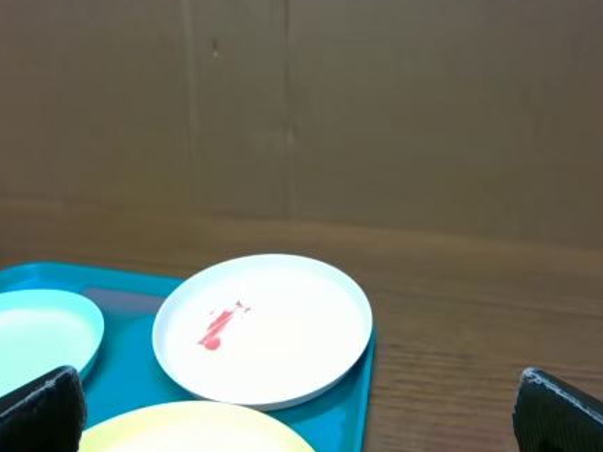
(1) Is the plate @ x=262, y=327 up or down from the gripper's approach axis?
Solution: down
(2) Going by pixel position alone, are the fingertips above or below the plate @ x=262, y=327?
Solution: below
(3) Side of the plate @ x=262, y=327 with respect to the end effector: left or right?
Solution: left
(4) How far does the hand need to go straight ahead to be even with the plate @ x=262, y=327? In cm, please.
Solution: 26
